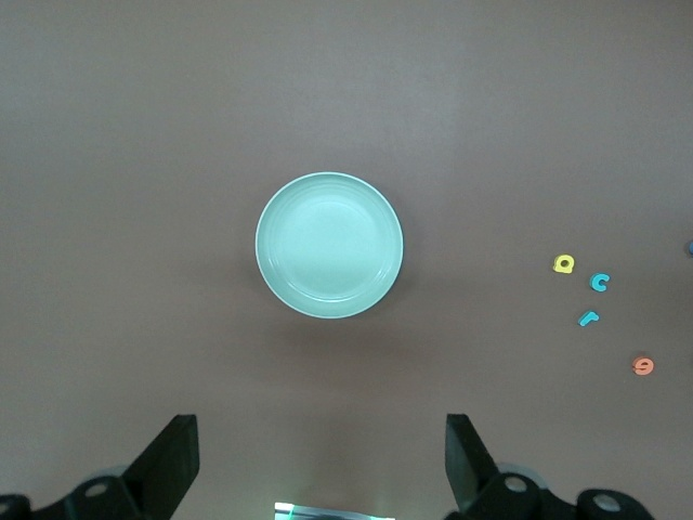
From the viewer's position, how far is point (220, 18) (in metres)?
0.531

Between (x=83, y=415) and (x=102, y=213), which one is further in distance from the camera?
(x=83, y=415)

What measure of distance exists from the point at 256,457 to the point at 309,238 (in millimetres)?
364

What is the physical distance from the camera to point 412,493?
665mm

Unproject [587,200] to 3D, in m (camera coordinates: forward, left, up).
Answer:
(0.559, -0.319, 0.085)

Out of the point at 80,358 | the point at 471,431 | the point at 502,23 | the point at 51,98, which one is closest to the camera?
the point at 471,431

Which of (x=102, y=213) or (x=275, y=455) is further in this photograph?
(x=275, y=455)

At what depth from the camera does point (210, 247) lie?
0.595 metres

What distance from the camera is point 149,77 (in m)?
0.550

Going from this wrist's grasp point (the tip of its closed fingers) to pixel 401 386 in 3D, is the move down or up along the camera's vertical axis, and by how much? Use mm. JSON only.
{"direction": "down", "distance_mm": 119}

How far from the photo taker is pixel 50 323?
63.0cm

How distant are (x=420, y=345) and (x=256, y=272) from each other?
0.853 feet

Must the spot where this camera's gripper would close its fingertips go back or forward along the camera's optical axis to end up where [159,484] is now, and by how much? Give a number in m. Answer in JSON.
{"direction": "back", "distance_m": 0.045}

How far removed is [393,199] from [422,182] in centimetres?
4.5

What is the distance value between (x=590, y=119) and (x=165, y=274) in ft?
2.023

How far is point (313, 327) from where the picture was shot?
0.613 m

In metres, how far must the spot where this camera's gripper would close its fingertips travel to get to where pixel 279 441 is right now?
0.545

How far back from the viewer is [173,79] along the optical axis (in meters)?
0.549

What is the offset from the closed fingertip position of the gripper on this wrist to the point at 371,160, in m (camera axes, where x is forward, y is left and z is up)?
(0.396, -0.040, 0.201)

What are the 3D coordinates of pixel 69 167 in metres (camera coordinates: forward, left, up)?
(0.579, 0.390, 0.135)

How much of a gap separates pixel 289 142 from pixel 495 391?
46.5 centimetres

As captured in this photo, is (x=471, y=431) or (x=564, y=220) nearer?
(x=471, y=431)

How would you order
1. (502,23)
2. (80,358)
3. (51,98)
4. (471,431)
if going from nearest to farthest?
(471,431) < (502,23) < (51,98) < (80,358)

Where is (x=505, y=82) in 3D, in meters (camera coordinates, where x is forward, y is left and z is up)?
(0.533, -0.198, 0.232)

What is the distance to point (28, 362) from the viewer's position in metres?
0.645

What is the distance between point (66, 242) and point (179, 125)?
0.241 metres

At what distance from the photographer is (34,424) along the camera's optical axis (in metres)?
0.668
